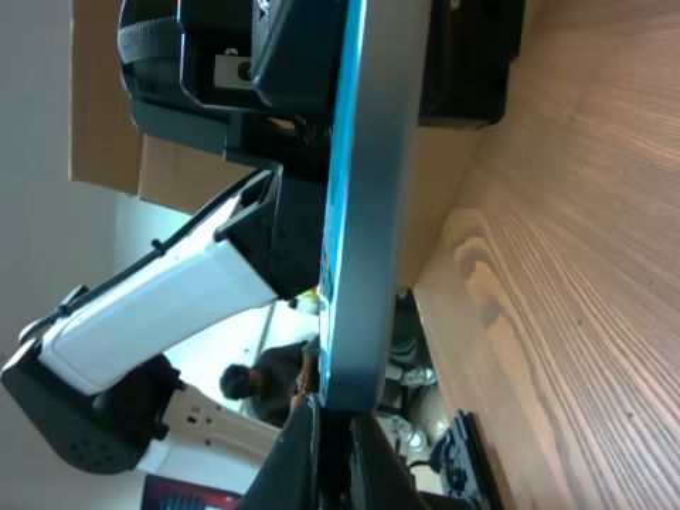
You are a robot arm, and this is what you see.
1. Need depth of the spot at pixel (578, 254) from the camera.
18.3 in, roughly.
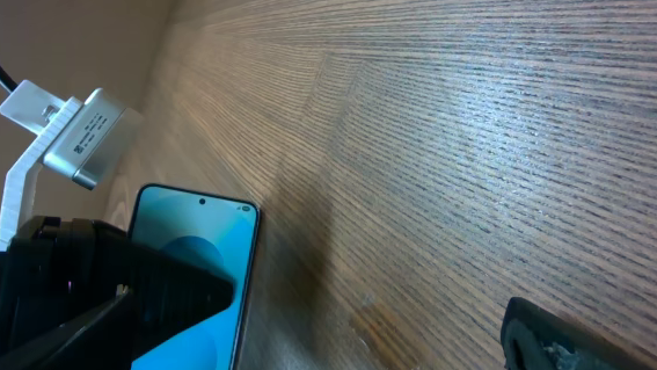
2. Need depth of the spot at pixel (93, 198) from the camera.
29.1 in, roughly.
